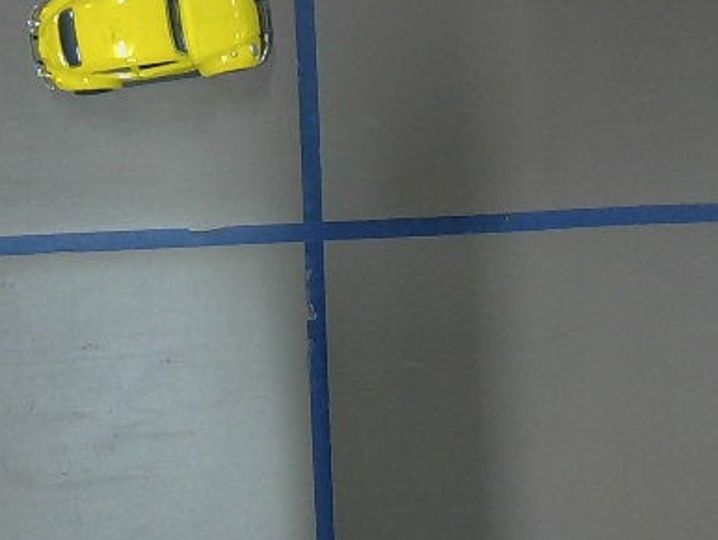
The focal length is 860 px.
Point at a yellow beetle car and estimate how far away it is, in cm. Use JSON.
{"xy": [97, 40], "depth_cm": 39.7}
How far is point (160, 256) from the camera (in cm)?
44.8
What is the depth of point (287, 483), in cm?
47.0
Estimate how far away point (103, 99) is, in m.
0.435
